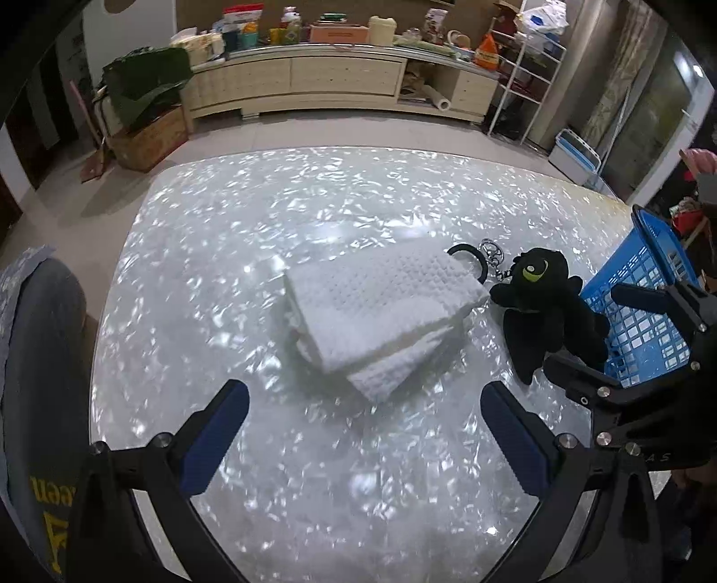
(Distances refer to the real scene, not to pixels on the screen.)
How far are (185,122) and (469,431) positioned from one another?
155.8 centimetres

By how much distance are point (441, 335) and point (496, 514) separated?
0.497 feet

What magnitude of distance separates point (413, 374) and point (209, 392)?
14.9cm

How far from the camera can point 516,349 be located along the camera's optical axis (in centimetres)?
20.3

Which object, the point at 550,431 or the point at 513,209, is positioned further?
the point at 513,209

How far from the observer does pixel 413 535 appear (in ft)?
0.442

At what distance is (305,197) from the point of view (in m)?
0.263

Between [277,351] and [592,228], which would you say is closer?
[277,351]

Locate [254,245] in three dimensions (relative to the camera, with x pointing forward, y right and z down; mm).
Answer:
(228, -96, -49)

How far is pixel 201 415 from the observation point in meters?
0.076

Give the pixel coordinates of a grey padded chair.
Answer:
(40, 358)

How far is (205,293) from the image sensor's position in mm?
200

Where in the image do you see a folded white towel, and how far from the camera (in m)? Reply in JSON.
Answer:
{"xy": [381, 309], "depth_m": 0.175}

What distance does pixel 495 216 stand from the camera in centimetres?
29.1

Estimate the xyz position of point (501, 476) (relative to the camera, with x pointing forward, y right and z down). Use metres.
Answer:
(0.158, 0.106, 0.134)

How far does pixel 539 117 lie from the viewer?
4.062 ft

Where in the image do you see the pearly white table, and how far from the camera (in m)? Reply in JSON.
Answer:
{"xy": [313, 210], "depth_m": 0.255}

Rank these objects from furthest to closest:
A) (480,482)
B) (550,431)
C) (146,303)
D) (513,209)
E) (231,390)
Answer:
(513,209), (146,303), (480,482), (231,390), (550,431)

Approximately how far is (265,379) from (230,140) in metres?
1.271

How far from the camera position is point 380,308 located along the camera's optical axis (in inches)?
6.90

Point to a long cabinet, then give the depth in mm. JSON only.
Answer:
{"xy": [340, 85], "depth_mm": 1049}
